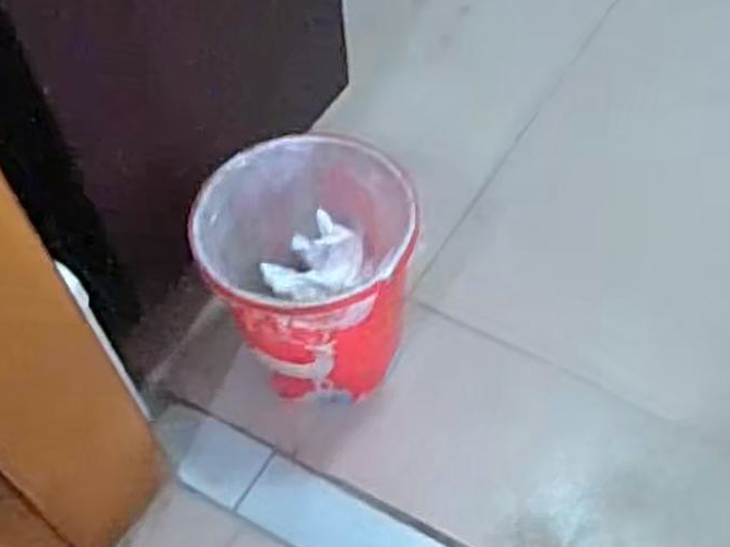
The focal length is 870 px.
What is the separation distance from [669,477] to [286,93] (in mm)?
643

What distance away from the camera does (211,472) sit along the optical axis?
40.46 inches

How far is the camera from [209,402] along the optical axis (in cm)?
107.7

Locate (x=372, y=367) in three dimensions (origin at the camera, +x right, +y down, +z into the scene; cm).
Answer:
(0.9, 11.4, 105.6)

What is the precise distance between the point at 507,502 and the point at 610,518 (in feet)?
0.38

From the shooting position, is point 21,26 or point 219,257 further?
point 219,257

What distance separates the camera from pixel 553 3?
58.29 inches

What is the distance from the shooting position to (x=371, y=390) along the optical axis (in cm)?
105.6

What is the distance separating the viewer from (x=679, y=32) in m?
1.43

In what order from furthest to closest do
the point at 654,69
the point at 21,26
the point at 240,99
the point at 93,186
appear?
1. the point at 654,69
2. the point at 240,99
3. the point at 93,186
4. the point at 21,26

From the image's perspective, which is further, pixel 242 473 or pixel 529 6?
pixel 529 6

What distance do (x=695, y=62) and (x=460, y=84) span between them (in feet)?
1.30

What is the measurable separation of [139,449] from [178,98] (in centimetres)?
36.9

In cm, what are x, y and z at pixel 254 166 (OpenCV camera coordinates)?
(-12.6, -12.2, 100.1)

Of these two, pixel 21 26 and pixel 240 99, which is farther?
pixel 240 99

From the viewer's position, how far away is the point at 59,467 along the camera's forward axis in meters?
0.83

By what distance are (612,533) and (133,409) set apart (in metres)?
0.54

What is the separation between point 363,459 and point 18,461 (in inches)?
15.65

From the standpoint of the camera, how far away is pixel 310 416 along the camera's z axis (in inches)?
41.56

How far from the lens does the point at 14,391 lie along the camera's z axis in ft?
2.48

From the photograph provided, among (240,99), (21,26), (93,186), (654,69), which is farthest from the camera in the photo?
(654,69)

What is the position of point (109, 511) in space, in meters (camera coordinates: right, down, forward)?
(-0.261, 0.244, 0.909)

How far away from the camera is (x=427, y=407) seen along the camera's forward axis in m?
1.04
